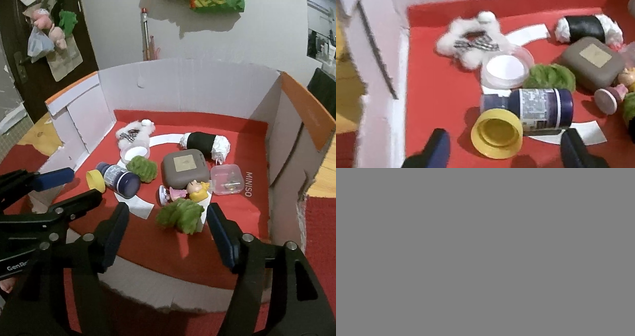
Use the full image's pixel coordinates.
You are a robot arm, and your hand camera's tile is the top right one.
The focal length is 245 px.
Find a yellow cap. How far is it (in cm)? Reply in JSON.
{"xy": [497, 132], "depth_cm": 14.8}
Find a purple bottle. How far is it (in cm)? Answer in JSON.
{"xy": [532, 109], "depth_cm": 14.8}
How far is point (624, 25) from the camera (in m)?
0.256
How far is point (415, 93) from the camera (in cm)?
18.4
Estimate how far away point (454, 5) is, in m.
0.234
